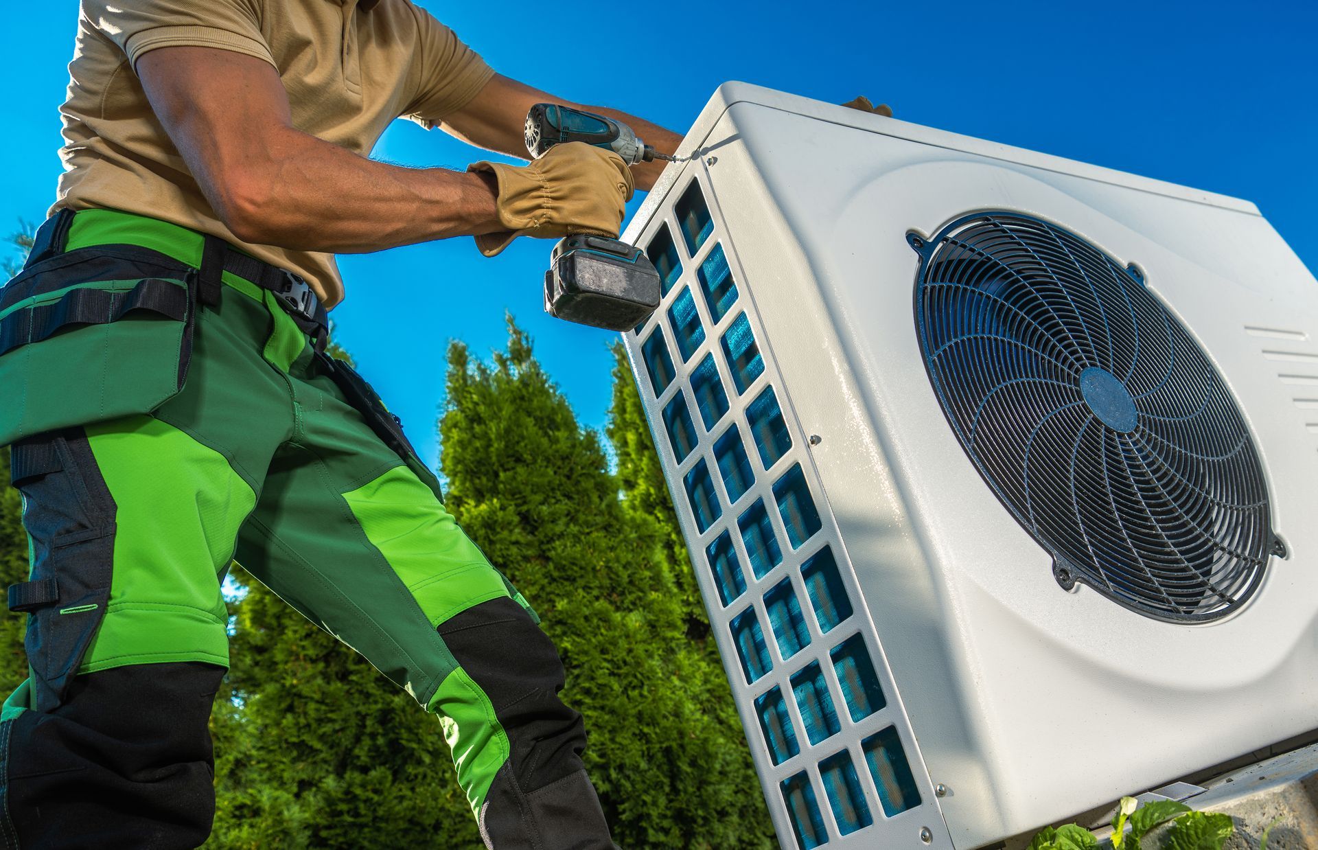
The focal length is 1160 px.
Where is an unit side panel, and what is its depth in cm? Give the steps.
Location: (773, 548)
Opposite edges: (662, 200), (868, 844)
Span in pixels = √((868 − 662)² + (844 − 200)²) = 676 px
Real span ≈ 76.5 cm
Depth = focal length × real span ÷ span in pixels = 1160 × 76.5 ÷ 676 = 131.3 cm
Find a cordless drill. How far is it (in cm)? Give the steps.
Location: (587, 256)
Opposite edges: (576, 111), (610, 329)
Span in pixels = √((610 − 576)² + (329 − 111)²) = 221 px
Real span ≈ 20.8 cm
Depth = focal length × real span ÷ span in pixels = 1160 × 20.8 ÷ 221 = 109.2 cm
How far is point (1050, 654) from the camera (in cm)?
111.7
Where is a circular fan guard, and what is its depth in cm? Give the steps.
Location: (1094, 415)
Opposite edges: (948, 226), (1240, 605)
Span in pixels = √((1240 − 948)² + (605 − 226)²) = 478 px
Real span ≈ 55.6 cm
Depth = focal length × real span ÷ span in pixels = 1160 × 55.6 ÷ 478 = 134.9 cm
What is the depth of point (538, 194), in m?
1.063
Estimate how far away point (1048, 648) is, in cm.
111.8
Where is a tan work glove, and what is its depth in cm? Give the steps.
Location: (558, 196)
Opposite edges: (476, 237), (633, 178)
Span in pixels = √((633 − 476)² + (237 − 178)²) = 168 px
Real span ≈ 15.7 cm
Depth = focal length × real span ÷ span in pixels = 1160 × 15.7 ÷ 168 = 108.4 cm
